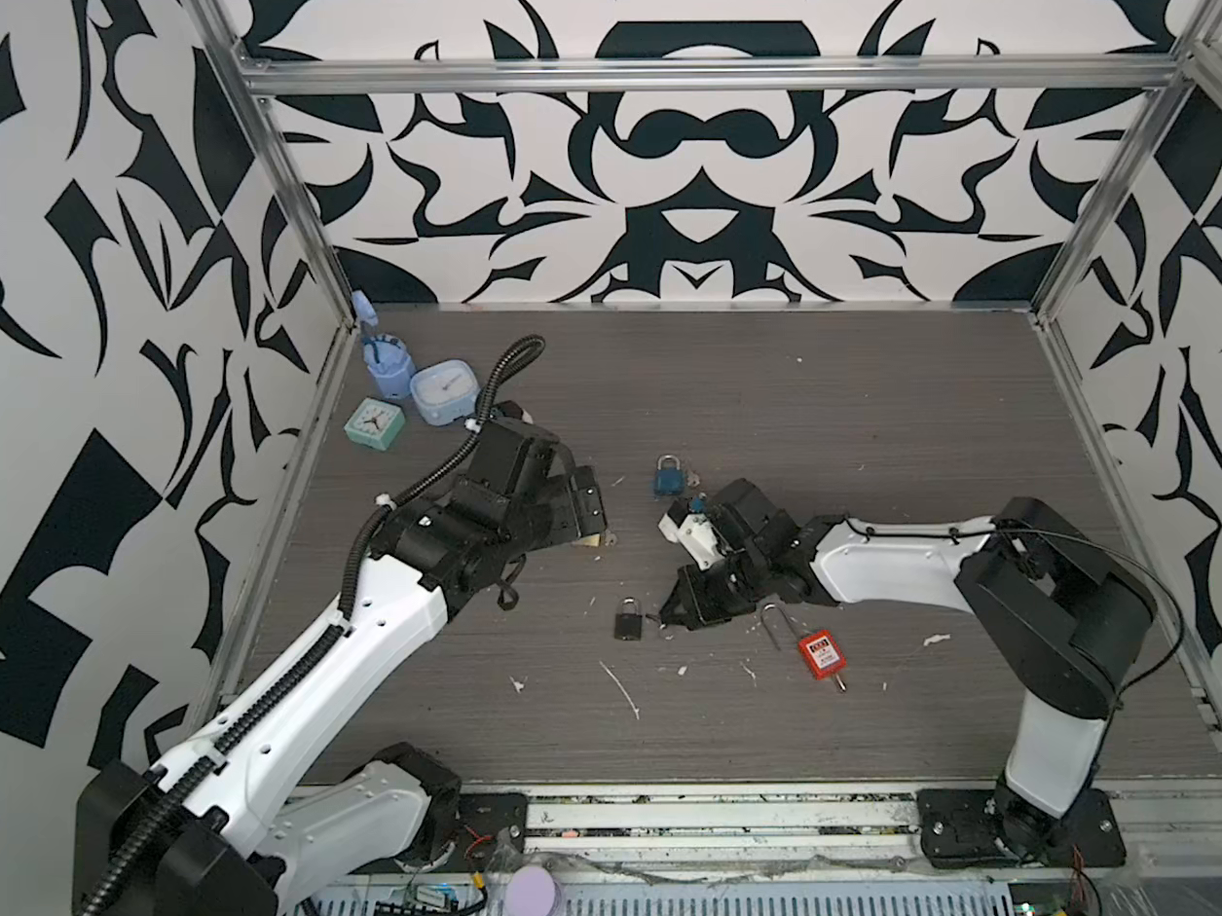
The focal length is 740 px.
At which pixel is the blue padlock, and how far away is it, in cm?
(668, 482), 101.7 cm
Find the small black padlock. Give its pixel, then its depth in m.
(629, 623), 0.888 m
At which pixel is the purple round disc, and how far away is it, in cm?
(533, 897), 64.3 cm
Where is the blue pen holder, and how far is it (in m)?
(390, 363), 1.061 m
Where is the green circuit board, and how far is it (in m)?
(429, 903), 0.717 m
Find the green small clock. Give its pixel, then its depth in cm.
(374, 422), 105.7 cm
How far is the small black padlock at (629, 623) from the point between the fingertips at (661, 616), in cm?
4.0
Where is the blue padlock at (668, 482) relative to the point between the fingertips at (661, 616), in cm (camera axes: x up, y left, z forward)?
14.5, -0.9, 12.9
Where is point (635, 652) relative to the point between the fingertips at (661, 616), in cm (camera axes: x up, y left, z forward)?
-4.0, 3.1, -0.8
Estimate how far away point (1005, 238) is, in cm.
120.6
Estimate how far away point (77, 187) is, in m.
0.708
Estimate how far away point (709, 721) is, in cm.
83.1
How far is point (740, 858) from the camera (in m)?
0.746
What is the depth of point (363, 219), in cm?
114.4
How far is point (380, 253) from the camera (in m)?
1.221
